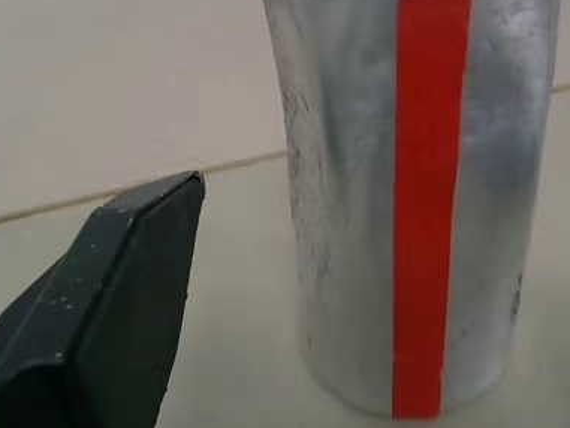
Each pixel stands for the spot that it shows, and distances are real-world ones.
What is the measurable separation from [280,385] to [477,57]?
0.295 feet

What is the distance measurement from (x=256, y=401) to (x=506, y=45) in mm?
94

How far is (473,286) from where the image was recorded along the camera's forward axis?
10.7 centimetres

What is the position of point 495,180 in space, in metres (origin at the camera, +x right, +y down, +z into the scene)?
(0.034, -0.005, 0.093)

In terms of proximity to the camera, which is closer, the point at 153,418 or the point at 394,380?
the point at 153,418

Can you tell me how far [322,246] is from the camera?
10.8cm

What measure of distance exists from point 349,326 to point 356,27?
6.0 cm

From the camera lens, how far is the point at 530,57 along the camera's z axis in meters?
0.082

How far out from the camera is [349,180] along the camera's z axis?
0.309ft

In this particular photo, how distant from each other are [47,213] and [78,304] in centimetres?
16.0

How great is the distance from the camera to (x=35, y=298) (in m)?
0.068

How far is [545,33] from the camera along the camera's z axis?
0.253 feet

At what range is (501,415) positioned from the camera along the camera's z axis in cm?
12.5

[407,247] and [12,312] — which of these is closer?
[12,312]

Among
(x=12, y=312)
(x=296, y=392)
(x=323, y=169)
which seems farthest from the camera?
(x=296, y=392)

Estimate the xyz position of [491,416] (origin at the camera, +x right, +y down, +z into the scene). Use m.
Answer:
(0.044, 0.043, 0.126)

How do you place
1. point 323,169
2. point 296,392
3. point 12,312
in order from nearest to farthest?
point 12,312, point 323,169, point 296,392

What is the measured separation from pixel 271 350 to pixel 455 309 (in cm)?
5.3

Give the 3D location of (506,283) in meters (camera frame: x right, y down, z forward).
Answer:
(0.043, 0.014, 0.113)

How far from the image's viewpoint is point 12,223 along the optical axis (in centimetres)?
21.0

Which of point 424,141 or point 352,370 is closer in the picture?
point 424,141

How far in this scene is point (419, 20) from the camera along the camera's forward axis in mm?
75

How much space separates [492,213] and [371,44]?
0.038 m
